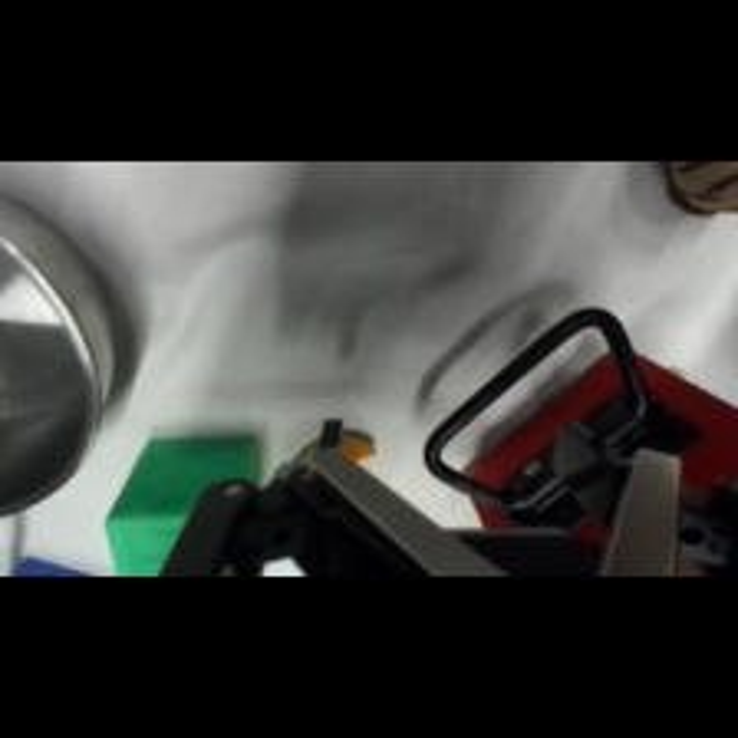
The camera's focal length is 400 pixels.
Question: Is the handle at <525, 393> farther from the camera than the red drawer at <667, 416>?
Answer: Yes.

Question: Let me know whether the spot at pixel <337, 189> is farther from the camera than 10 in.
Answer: No.

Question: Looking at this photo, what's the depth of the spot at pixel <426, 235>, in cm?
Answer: 18.1 cm.

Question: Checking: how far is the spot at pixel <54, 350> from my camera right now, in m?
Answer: 0.177 m.

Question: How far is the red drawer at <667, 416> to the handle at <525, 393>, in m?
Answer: 0.068 m.

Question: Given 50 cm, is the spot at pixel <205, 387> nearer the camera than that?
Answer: Yes.

